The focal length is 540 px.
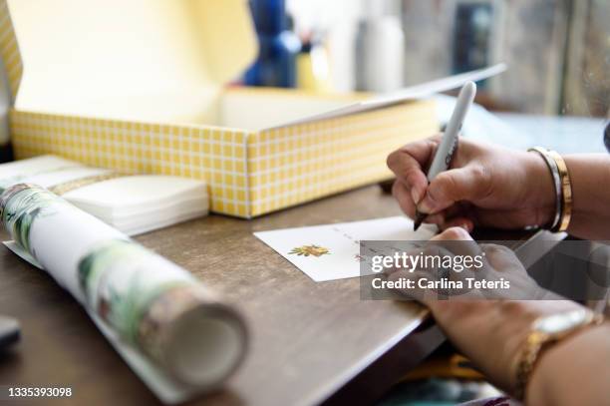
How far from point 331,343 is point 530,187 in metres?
0.42

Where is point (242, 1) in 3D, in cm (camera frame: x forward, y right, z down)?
(125, -14, -46)

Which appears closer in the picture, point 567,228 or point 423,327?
point 423,327

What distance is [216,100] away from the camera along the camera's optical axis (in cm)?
132

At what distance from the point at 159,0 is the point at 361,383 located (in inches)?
43.0

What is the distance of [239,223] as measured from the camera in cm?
73

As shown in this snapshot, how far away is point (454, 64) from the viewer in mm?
2184

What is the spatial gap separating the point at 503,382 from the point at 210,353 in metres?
0.23

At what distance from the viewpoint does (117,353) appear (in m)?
0.40

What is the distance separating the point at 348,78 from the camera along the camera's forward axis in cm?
224

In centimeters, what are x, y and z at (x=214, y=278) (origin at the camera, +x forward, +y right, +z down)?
(53, -9, 7)

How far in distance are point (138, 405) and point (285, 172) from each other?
1.58 feet

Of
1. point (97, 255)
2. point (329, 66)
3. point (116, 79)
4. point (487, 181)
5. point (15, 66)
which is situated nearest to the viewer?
point (97, 255)

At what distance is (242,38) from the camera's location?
1.27 metres

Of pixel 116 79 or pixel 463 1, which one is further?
pixel 463 1

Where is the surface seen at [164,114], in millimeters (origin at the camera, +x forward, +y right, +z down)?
(1205, -310, -197)

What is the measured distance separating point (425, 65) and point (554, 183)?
1.65 metres

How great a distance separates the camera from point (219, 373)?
330mm

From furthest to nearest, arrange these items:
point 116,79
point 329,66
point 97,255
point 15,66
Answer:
point 329,66
point 116,79
point 15,66
point 97,255

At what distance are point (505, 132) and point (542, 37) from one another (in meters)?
0.85

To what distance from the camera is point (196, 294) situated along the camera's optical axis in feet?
1.05

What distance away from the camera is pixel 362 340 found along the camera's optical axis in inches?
16.3

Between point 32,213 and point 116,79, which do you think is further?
point 116,79
